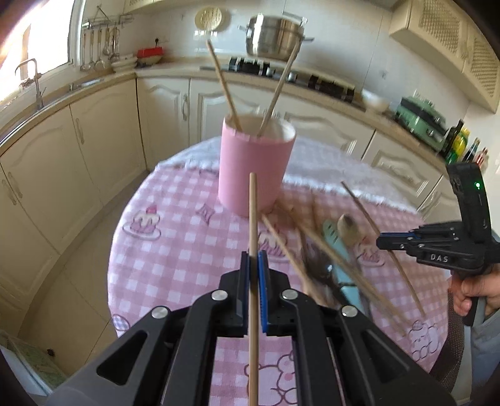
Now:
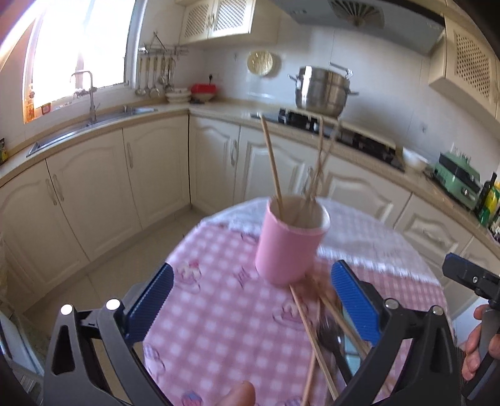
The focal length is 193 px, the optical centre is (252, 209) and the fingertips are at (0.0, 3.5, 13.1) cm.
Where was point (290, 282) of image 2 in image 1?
[262, 211]
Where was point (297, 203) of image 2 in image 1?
[255, 124]
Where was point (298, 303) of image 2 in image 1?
[274, 232]
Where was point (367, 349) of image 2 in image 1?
[363, 277]
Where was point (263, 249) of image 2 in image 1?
[224, 171]
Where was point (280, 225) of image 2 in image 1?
[240, 138]
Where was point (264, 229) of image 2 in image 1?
[222, 148]
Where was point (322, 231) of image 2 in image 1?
[289, 140]
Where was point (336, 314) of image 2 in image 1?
[320, 241]
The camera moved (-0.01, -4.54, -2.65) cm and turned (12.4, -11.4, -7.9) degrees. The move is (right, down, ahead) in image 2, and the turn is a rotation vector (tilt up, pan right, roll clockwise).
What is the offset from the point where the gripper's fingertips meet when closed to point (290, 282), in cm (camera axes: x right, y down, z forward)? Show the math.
Match in image 1: (262, 211)
Lens distortion: too large to triangulate
Estimated depth ~ 25.8 cm
Right of the camera ~ 5.5 cm
Down from the camera ~ 10.5 cm
From the fingertips = (right, down, depth) - fingertips = (5.5, 10.5, 25.8) - (0.0, 3.5, 13.1) = (5.5, 7.0, 12.7) cm
Would closing now pinch that exact spot? no
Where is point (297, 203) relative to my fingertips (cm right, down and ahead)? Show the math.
Match in image 1: (255, 124)
Lens distortion: too large to triangulate
Estimated depth ~ 25.8 cm
Right of the camera = (x - centre x) * depth / focal length = (297 - 252) * 25.8 / 193 = 6.0 cm
Down from the camera = (y - centre y) * depth / focal length = (203 - 209) * 25.8 / 193 = -0.8 cm
From the fingertips = (right, down, depth) - fingertips = (6.0, -0.8, 25.8) - (0.0, 3.5, 13.1) = (6.0, -4.3, 12.7) cm
Would closing now pinch that exact spot? no
